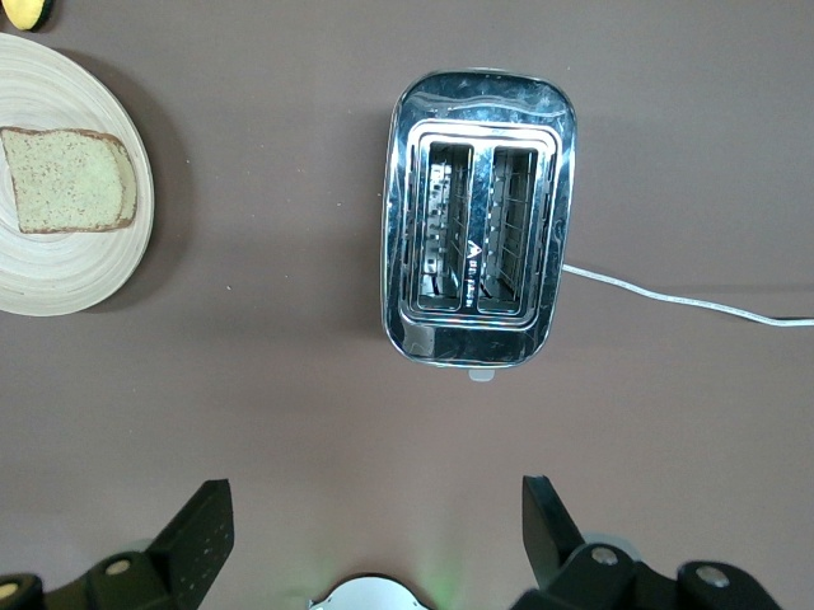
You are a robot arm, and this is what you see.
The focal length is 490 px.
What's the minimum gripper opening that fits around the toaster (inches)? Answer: 6.0 inches
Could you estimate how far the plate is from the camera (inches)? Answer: 23.0 inches
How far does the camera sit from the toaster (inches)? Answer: 16.2 inches
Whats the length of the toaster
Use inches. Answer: 9.6 inches
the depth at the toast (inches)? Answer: 21.5 inches
